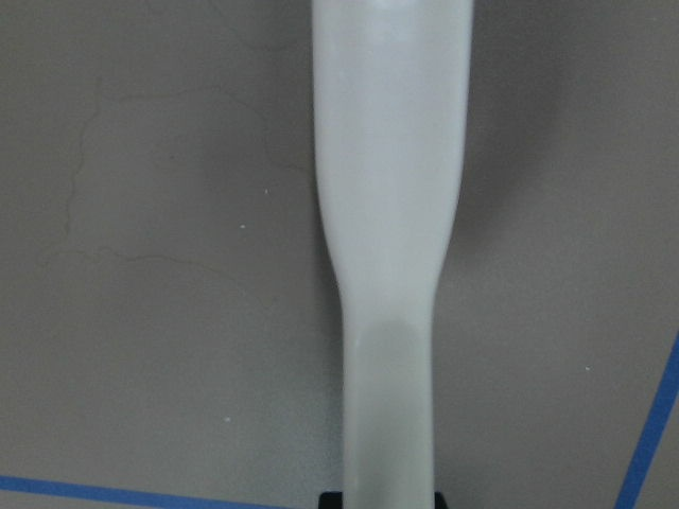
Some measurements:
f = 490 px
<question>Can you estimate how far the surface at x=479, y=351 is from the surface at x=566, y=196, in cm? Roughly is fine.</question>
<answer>8 centimetres.</answer>
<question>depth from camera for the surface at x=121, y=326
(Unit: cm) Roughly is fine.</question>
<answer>23 centimetres.</answer>
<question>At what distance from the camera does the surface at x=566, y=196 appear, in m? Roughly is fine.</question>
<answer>0.20 metres.</answer>
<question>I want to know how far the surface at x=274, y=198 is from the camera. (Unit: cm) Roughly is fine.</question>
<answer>21 centimetres.</answer>
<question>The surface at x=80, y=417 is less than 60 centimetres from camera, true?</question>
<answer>Yes.</answer>
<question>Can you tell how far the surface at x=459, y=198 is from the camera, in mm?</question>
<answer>206 millimetres.</answer>
